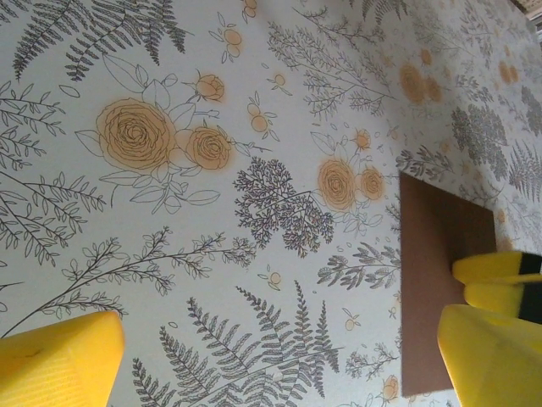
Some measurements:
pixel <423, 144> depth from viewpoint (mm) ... 338
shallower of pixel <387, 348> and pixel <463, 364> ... pixel <463, 364>
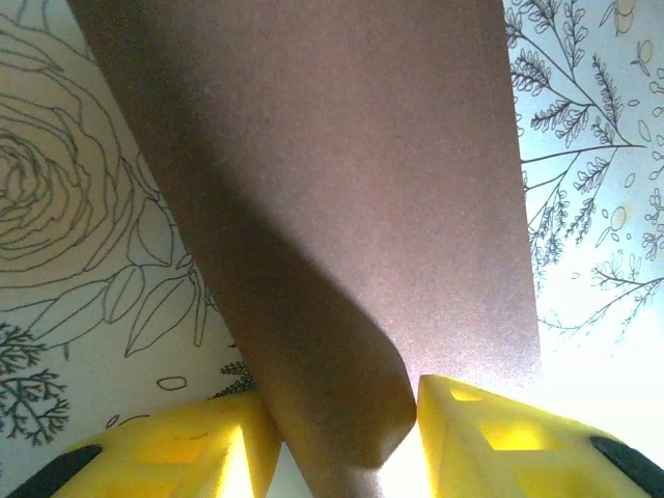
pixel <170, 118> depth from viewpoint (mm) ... 65
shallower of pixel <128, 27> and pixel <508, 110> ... pixel <128, 27>
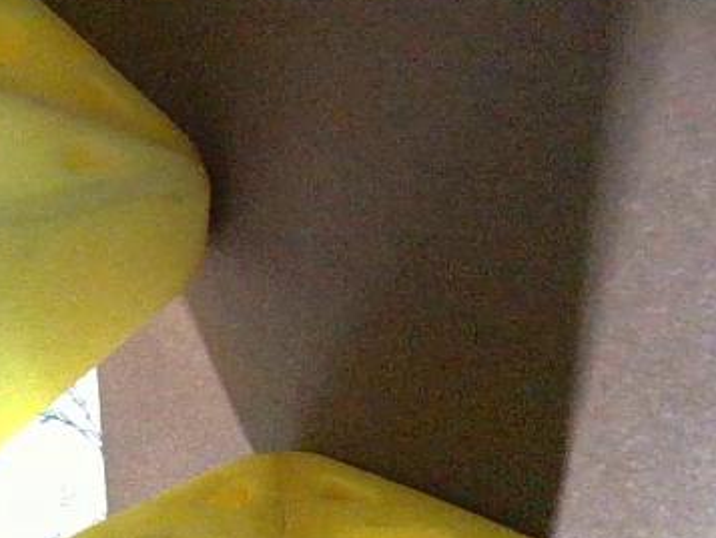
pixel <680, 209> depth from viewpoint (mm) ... 63
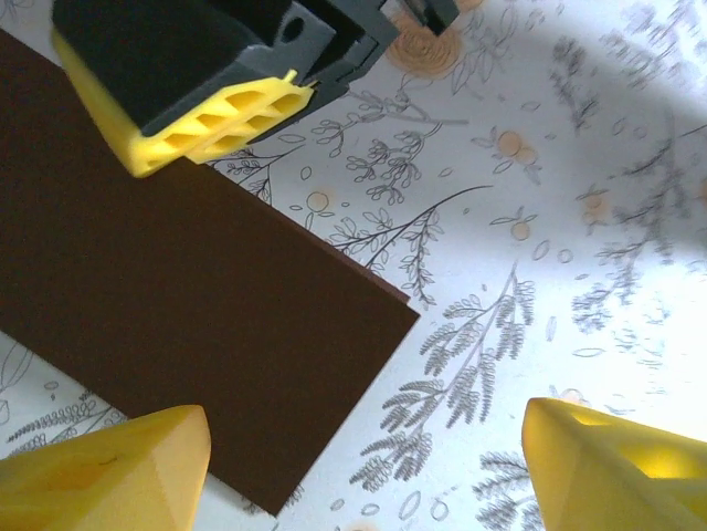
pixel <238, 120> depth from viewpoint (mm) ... 115
